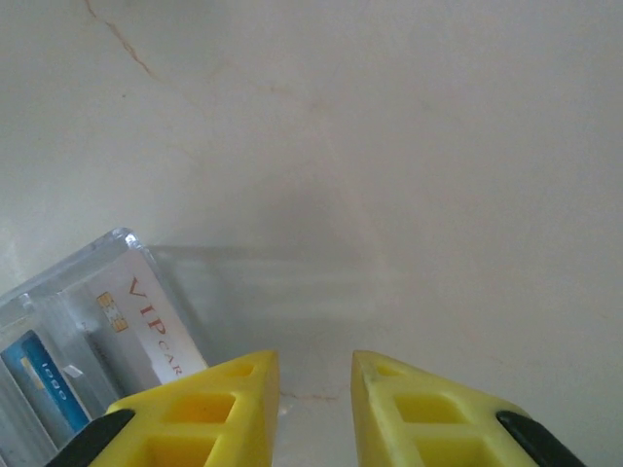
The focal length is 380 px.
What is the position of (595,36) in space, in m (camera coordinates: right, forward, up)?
(0.116, 0.154, 0.080)

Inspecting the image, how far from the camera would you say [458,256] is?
0.156m

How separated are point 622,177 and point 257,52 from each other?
0.158 metres

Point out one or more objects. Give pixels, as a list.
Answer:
- credit cards (146, 331)

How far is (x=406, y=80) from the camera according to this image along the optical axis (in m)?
0.152

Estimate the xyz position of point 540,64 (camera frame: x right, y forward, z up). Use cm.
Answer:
(9.4, 15.4, 6.9)

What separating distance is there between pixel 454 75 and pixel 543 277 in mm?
91

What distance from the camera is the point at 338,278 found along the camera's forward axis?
0.155 meters

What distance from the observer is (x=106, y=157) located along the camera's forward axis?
14.9cm

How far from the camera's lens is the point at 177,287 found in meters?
0.152

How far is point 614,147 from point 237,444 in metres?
0.183

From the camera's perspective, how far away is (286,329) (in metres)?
0.155

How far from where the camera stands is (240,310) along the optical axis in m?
0.154

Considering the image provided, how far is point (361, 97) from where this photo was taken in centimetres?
15.2

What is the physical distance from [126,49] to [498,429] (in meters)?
0.169
